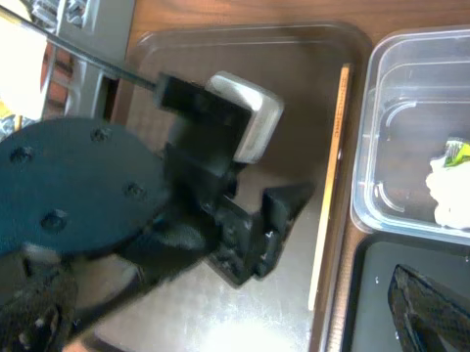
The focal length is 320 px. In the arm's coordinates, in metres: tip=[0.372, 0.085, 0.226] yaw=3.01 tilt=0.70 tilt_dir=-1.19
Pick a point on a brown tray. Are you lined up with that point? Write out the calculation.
Brown tray: pixel (197, 316)
Going straight down, the gripper lands at: (319, 249)
Gap right in the picture ≈ -0.129 m
Gap up in the picture ≈ -0.075 m
Picture right, in the arm's axes = (cos(yaw), sin(yaw)) = (cos(3.01), sin(3.01)) = (-0.991, 0.131)
Picture up, in the arm's axes = (-sin(yaw), cos(yaw)) = (-0.131, -0.991)
Move = gap right × picture right + gap up × picture up = -0.129 × (-0.991, 0.131) + (-0.075) × (-0.131, -0.991) = (0.138, 0.057) m
Goal = tip + move = (0.372, 0.085) + (0.138, 0.057) = (0.510, 0.142) m
Length of the move = √(0.138² + 0.057²) = 0.149 m
Lined up (within 0.02 m)? 0.149 ≥ 0.02, so no
